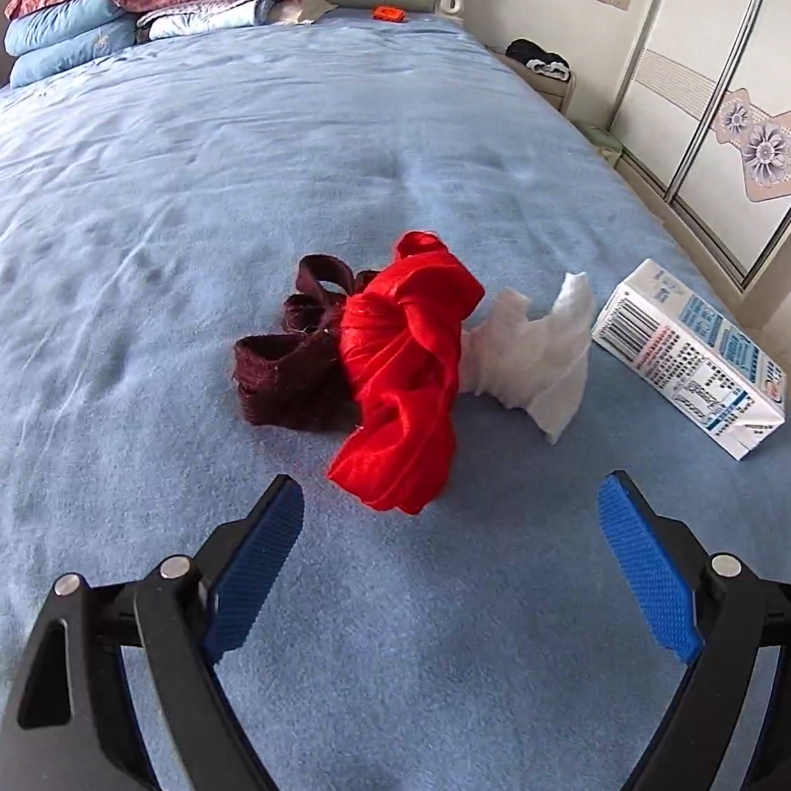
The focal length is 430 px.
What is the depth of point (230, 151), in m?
0.294
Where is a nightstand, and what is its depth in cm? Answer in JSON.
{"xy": [559, 93], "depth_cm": 140.8}
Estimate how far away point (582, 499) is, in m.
0.155
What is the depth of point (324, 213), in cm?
24.8
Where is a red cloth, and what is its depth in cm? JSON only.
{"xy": [400, 329], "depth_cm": 13.1}
